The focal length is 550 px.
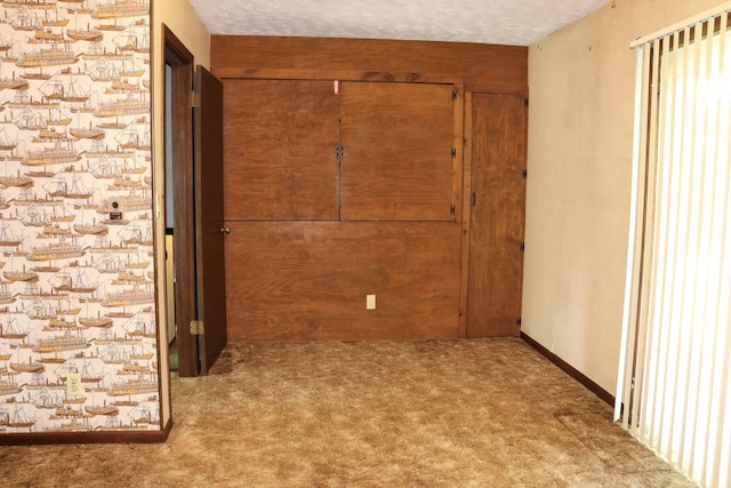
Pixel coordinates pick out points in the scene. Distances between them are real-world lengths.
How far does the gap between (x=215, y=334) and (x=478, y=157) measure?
2.52m

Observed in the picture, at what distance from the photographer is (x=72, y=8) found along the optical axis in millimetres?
2646

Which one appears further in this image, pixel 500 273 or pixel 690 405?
pixel 500 273

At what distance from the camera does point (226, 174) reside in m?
4.43

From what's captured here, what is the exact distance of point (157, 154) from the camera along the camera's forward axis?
2801 mm

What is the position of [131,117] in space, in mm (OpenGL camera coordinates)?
(-1146, 622, -2719)

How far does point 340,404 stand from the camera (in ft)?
11.0

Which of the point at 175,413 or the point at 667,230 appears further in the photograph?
the point at 175,413

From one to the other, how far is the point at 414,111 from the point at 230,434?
9.39 ft

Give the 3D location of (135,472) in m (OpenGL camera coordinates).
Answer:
(-1.05, -1.04, -2.53)

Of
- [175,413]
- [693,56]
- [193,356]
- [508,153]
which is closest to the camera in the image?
[693,56]

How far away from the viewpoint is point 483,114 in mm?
4590

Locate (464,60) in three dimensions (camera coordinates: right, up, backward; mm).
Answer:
(810, 1508, -4543)

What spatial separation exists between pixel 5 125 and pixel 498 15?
302 cm

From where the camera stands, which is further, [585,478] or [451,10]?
[451,10]

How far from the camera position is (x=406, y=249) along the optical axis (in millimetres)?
4605

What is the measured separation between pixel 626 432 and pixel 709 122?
1636mm

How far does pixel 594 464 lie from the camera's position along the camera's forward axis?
2.62 m

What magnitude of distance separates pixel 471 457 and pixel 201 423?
4.79 ft

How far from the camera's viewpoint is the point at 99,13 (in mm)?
2654

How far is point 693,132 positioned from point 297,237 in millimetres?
2898

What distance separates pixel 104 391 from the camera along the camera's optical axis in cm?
280

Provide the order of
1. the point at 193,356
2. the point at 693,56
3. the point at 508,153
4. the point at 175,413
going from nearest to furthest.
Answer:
the point at 693,56, the point at 175,413, the point at 193,356, the point at 508,153
